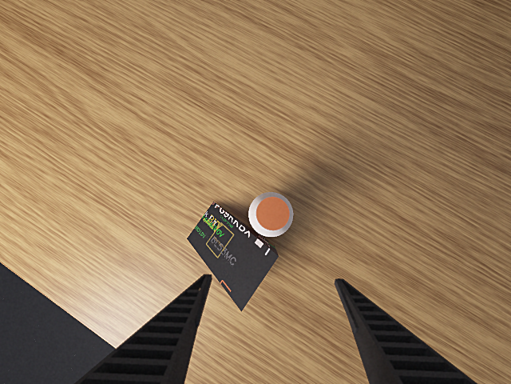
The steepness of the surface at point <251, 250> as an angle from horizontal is 37°.
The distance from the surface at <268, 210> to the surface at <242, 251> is 10.1 cm.
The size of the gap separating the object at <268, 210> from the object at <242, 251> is 0.9 cm.
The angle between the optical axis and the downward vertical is 7°.
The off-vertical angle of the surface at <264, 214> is 90°.
